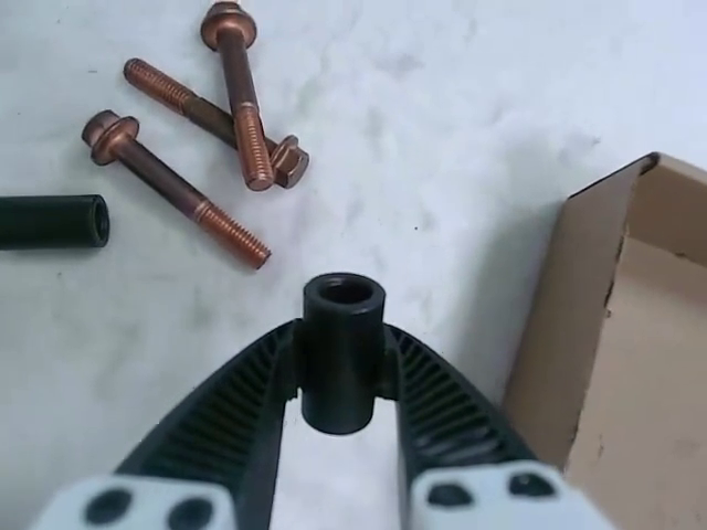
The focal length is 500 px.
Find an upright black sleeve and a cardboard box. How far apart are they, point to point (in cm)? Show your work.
Upright black sleeve: pixel (344, 348), depth ≈ 11.5 cm
Cardboard box: pixel (619, 332), depth ≈ 20.3 cm
Difference in the image plane ≈ 10.8 cm
Depth difference = 20.3 − 11.5 = 8.8 cm
Total distance = √(difference in the image plane² + depth difference²) = √(10.8² + 8.8²) = 13.9 cm
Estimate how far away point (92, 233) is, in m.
0.166
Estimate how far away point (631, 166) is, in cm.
17.4
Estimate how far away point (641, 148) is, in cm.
22.2
